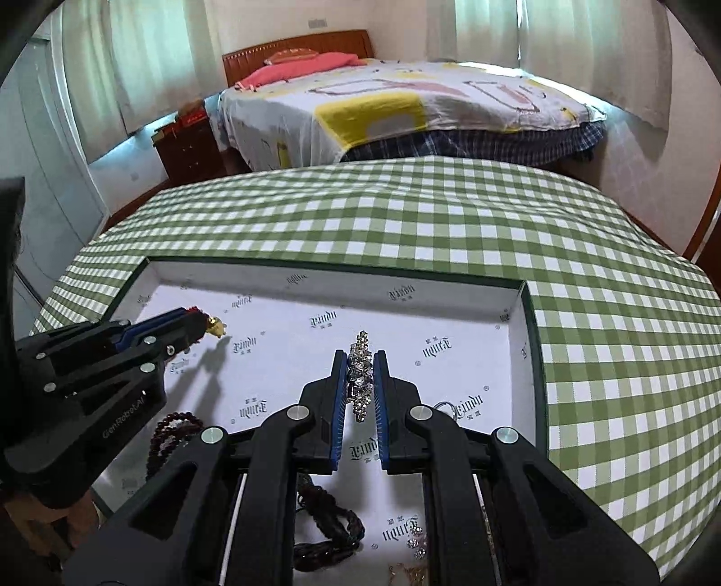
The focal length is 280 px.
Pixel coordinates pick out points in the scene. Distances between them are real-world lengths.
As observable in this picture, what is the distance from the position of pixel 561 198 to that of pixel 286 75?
1.900m

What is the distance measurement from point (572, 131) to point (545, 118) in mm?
235

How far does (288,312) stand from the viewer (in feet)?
0.638

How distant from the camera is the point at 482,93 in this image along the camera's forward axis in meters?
0.591

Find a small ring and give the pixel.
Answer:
[444, 409]

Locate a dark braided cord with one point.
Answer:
[329, 528]

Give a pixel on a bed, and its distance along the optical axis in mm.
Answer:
[406, 108], 435 mm

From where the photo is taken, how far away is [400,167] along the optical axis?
0.362 meters

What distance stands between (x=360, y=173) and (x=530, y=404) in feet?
1.123

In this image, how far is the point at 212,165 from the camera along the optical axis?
68.13 inches

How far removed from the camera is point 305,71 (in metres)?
1.436

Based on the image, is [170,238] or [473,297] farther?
[170,238]

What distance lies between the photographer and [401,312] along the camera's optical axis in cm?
18.2

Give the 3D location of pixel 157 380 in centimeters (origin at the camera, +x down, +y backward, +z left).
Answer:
(3.7, -8.7, 8.4)

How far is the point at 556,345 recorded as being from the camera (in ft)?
0.497

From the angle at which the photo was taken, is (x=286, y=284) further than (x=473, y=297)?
Yes

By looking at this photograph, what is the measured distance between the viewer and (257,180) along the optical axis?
36.9 centimetres

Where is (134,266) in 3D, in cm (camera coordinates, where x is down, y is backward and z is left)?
(-3.2, -27.6, 29.7)

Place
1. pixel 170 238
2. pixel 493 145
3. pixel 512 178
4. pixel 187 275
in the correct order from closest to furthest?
pixel 187 275
pixel 170 238
pixel 512 178
pixel 493 145

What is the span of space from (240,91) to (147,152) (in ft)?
3.203
